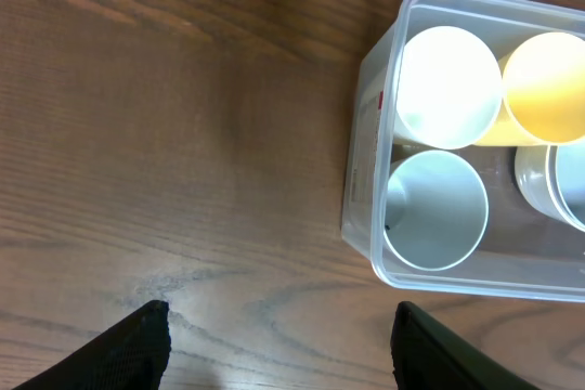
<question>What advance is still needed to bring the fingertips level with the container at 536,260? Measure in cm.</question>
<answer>Still 20.4 centimeters.</answer>
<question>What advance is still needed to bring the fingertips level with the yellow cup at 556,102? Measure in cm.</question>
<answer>Still 18.8 centimeters.</answer>
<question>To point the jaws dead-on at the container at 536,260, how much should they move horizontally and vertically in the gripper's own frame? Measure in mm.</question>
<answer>Move 252 millimeters right and 132 millimeters down.</answer>
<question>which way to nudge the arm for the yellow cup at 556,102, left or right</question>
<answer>Right.</answer>
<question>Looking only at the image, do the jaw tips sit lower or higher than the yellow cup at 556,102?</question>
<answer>The jaw tips are lower in the image.</answer>
